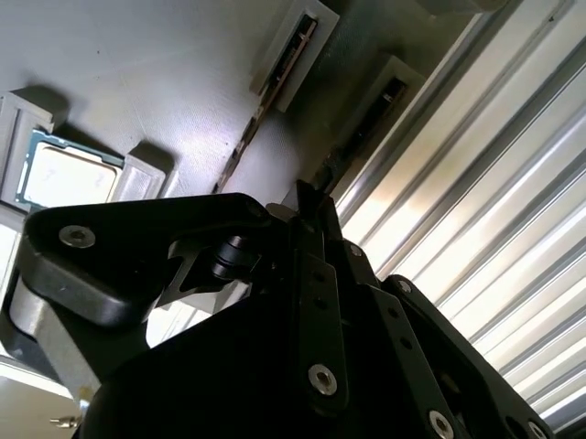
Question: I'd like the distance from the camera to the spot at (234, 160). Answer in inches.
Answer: 6.2 inches

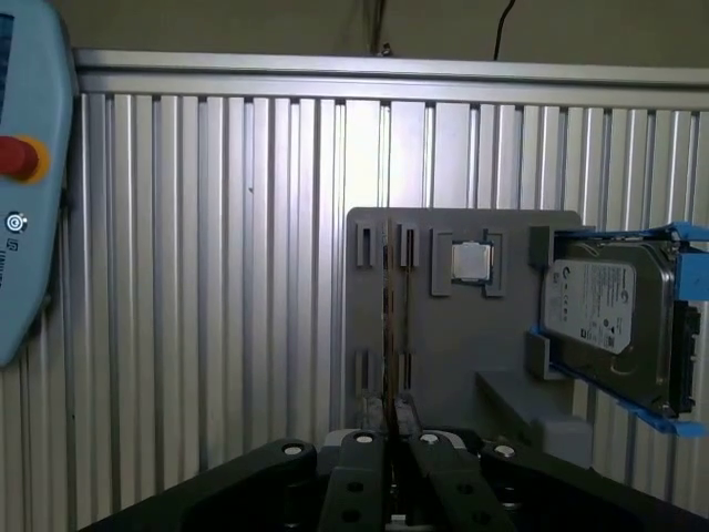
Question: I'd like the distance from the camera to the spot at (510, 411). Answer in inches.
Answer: 12.2 inches

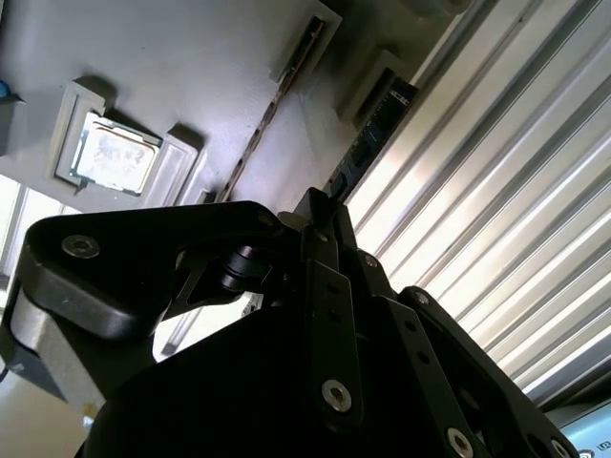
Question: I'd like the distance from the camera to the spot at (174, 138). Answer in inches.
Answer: 7.2 inches

